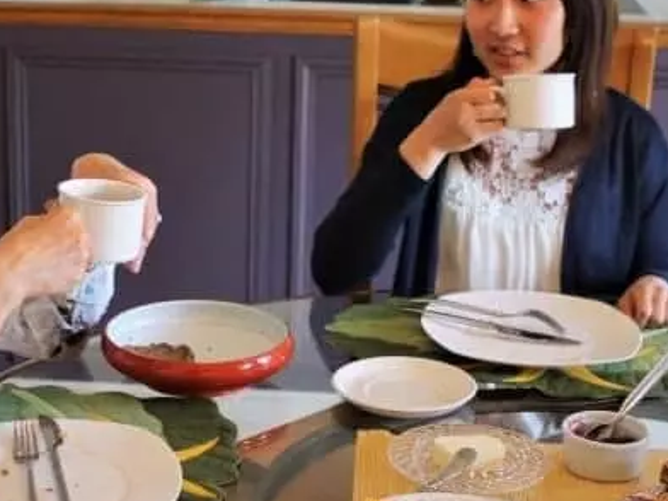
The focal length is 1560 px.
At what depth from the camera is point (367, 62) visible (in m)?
2.29

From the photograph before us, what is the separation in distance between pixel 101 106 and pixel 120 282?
369mm

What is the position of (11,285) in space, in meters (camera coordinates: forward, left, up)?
(1.37, 0.28, -0.03)

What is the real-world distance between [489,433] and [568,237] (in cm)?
64

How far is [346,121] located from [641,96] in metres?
0.99

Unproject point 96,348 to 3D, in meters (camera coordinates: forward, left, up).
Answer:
(1.71, 0.26, -0.11)

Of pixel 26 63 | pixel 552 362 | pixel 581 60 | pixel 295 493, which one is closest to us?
pixel 295 493

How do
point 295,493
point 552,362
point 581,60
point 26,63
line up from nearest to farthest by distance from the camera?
point 295,493 < point 552,362 < point 581,60 < point 26,63

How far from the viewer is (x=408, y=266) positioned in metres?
2.17

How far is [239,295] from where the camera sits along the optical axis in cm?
332

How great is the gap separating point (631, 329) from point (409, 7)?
59.6 inches

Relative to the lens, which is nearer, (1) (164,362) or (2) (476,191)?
(1) (164,362)

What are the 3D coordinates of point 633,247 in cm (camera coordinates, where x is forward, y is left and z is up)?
(212, -40, 0)

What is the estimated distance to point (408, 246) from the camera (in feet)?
7.09

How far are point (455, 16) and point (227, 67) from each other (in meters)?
0.47

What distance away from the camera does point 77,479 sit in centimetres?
137

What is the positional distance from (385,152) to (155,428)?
698 mm

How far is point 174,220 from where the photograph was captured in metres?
3.25

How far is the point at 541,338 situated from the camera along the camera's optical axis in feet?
5.72

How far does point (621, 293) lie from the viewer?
205 centimetres

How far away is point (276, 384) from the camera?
1.63m

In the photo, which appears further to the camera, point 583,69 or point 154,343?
point 583,69

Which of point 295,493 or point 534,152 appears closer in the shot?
point 295,493
